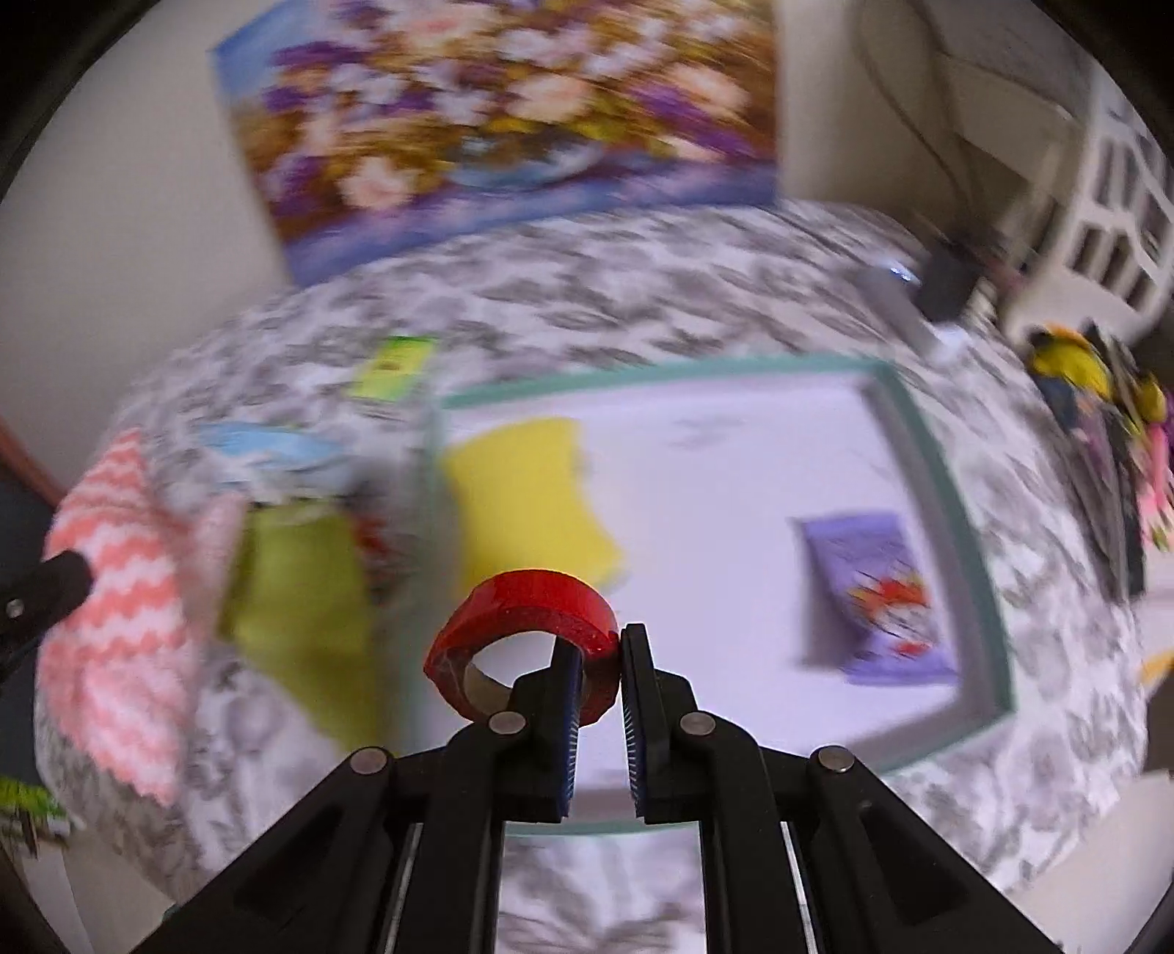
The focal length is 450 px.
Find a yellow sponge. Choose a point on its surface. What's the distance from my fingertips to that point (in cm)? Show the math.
Where the fingertips would meet: at (598, 641), depth ~ 12.9 cm
Yellow sponge: at (529, 492), depth ~ 21.6 cm
Forward = object depth - fingertip depth = 21.6 - 12.9 = 8.7 cm
Right of the fingertips ~ -3.3 cm
Down from the fingertips ~ -4.8 cm
Distance = sqrt(forward**2 + right**2 + down**2) = sqrt(8.7**2 + (-3.3)**2 + (-4.8)**2) = 10.5 cm
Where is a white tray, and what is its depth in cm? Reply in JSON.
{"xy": [954, 514], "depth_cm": 19.8}
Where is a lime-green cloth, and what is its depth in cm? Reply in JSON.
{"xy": [308, 609], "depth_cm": 19.6}
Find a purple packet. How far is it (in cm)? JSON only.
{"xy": [877, 595], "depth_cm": 18.0}
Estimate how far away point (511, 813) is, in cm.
6.5
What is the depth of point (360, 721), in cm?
20.0
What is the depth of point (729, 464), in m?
0.248
